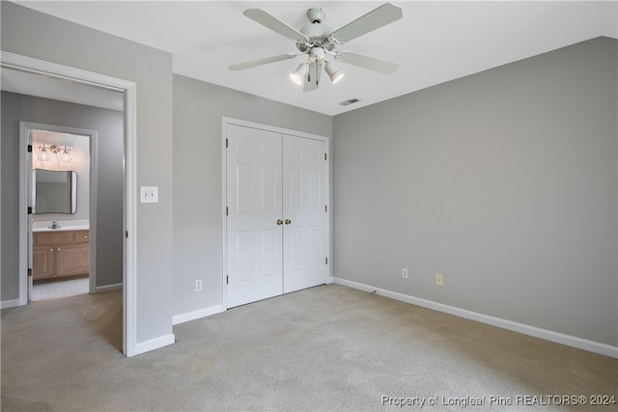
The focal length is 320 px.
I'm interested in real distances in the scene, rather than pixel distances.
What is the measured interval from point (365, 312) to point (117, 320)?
2.48 metres

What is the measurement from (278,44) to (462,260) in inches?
103

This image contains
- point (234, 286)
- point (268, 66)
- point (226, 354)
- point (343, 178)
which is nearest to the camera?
point (226, 354)

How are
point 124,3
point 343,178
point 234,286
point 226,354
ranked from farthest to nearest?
point 343,178
point 234,286
point 226,354
point 124,3

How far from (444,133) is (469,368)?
2.19 metres

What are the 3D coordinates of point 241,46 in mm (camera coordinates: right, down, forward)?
(-530, -1258, 2502)

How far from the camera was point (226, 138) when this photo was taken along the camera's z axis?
338 cm

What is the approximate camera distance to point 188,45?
97.9 inches

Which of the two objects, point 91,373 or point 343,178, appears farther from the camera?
point 343,178

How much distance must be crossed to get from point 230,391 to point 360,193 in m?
2.80

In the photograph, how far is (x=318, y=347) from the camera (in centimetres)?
251

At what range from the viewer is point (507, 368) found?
2.19 metres

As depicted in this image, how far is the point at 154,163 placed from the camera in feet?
8.20

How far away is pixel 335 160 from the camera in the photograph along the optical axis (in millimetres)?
4469

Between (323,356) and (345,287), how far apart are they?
1943 mm

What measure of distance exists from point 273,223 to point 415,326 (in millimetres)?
1901

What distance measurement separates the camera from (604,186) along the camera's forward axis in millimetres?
2342

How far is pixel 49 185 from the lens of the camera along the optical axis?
4.94 metres

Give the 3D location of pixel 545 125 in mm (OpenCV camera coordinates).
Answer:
(1956, -664, 2625)

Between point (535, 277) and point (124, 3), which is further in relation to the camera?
point (535, 277)

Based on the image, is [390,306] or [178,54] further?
[390,306]

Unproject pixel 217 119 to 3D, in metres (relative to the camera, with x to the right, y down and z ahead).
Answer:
(-0.95, -0.91, 3.31)

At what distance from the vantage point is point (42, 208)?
4.90 m
